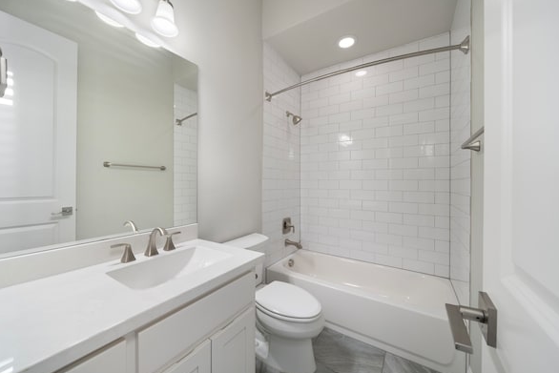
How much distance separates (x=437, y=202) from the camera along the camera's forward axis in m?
1.97

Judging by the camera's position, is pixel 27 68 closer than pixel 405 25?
Yes

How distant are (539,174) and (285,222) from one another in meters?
2.10

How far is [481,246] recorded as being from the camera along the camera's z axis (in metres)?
1.11

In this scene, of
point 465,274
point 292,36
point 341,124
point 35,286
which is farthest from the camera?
point 341,124

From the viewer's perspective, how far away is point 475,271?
1.23 meters

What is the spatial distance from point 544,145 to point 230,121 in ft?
5.36

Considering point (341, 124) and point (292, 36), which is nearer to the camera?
point (292, 36)

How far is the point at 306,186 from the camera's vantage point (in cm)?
260

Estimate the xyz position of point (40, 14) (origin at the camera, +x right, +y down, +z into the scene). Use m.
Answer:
(-0.95, -0.68, 0.83)

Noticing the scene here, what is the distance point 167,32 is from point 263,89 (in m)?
0.99

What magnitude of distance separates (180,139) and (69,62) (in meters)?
0.59

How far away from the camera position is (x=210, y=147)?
1542mm

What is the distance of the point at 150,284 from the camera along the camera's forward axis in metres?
0.99

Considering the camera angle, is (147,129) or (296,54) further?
(296,54)

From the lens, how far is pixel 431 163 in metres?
1.98

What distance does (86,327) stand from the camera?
0.51 m

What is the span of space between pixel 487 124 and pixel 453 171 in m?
1.60

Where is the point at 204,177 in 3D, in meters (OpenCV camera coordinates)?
(-0.53, -0.06, 1.51)

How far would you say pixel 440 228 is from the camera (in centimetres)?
196

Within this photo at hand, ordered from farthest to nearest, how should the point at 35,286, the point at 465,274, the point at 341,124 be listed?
1. the point at 341,124
2. the point at 465,274
3. the point at 35,286

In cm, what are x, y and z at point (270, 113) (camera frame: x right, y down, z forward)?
(-10, -73, 215)

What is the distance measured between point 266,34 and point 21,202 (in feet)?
6.81
